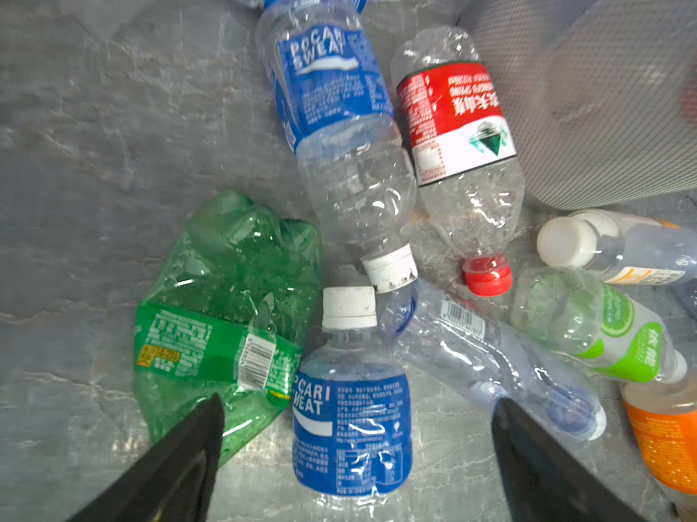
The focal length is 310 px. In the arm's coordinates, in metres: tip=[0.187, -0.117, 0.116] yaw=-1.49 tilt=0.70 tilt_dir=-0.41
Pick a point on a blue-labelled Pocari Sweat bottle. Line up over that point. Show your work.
Blue-labelled Pocari Sweat bottle: at (352, 430)
Spot straight below the gripper: (292, 365)
Gap right in the picture ≈ 0.021 m
Gap up in the picture ≈ -0.022 m
Picture right, in the arm's axes = (cos(yaw), sin(yaw)) = (cos(-1.49), sin(-1.49)) = (0.081, -0.997)
Picture up, in the arm's axes = (-sin(yaw), cos(yaw)) = (0.997, 0.081)
Move = gap right × picture right + gap up × picture up = 0.021 × (0.081, -0.997) + (-0.022) × (0.997, 0.081) = (-0.020, -0.023) m
New position = tip + move = (0.187, -0.117) + (-0.020, -0.023) = (0.167, -0.140) m
Distance to move = √((-0.020)² + (-0.023)²) = 0.030 m
Already lined up (within 0.02 m)? 0.030 ≥ 0.02, so no
